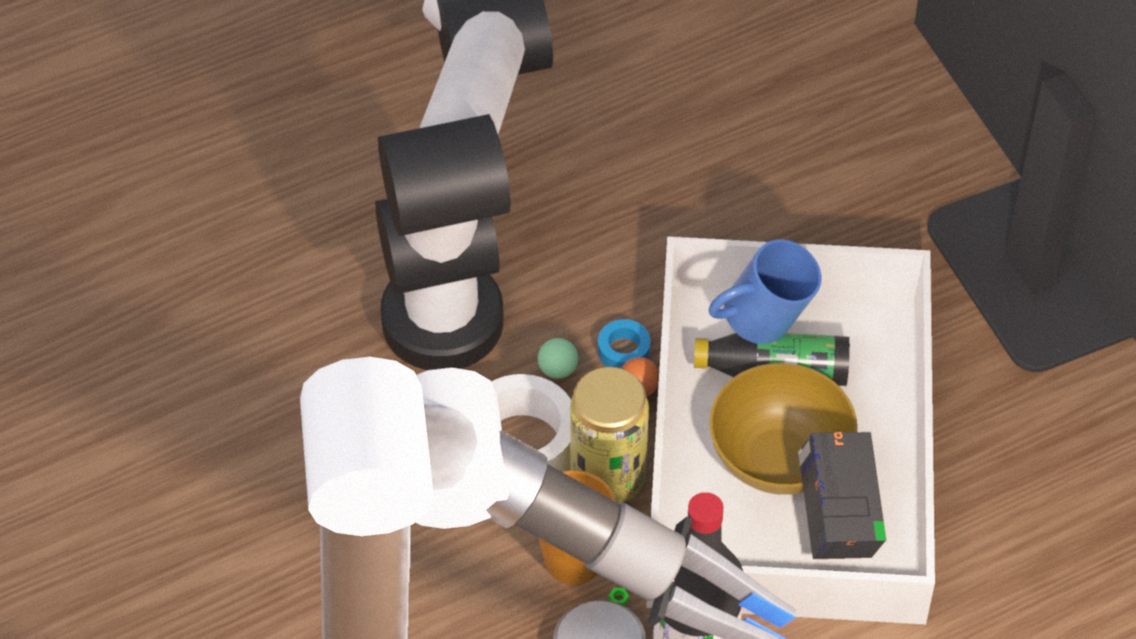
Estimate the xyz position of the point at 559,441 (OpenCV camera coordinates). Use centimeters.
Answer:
(-0.8, 11.6, 256.4)

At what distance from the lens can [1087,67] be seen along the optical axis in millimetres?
2484

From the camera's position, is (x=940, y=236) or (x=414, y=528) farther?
(x=940, y=236)

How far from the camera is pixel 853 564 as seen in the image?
2.536 meters

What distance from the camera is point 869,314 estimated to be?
2706 mm

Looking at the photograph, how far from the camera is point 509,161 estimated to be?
111.30 inches

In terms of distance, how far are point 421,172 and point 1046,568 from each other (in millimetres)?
705

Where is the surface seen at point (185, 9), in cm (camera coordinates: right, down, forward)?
(-42.0, -34.1, 295.3)

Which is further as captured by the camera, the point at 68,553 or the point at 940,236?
the point at 940,236

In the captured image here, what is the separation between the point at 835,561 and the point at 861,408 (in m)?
0.177

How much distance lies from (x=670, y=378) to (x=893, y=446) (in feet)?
0.753

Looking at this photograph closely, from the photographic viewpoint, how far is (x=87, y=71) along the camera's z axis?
114.21 inches

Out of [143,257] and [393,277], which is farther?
[143,257]

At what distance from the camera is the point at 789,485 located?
2522 mm

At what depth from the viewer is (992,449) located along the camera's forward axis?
102.96 inches

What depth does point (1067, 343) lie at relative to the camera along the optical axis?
267.7 cm

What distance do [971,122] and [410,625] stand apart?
83.7 cm
